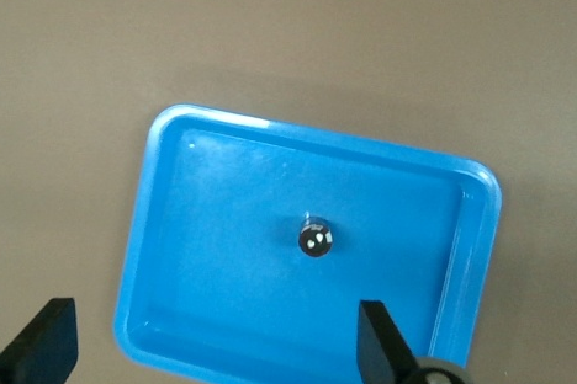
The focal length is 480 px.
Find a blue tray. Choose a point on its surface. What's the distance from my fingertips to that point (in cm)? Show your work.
Where the fingertips would meet: pixel (216, 325), depth ≈ 16.4 cm
Blue tray: pixel (225, 305), depth ≈ 49.0 cm
Forward = object depth - fingertip depth = 49.0 - 16.4 = 32.6 cm
Right of the fingertips ≈ -1.2 cm
Down from the fingertips ≈ 10.3 cm
Distance = √(forward² + right² + down²) = √(32.6² + (-1.2)² + 10.3²) = 34.2 cm
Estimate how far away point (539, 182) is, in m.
0.45
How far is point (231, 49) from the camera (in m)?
0.49
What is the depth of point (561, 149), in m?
0.45
